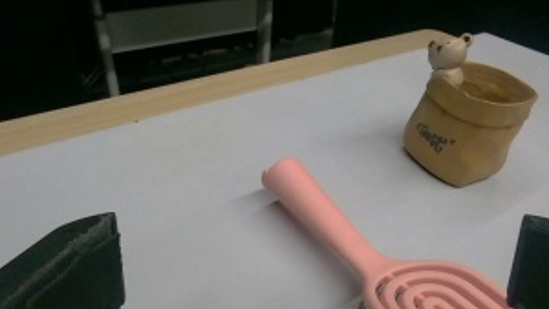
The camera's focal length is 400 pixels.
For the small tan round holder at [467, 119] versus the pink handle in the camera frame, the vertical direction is up.
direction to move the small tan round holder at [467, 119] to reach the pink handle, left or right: left
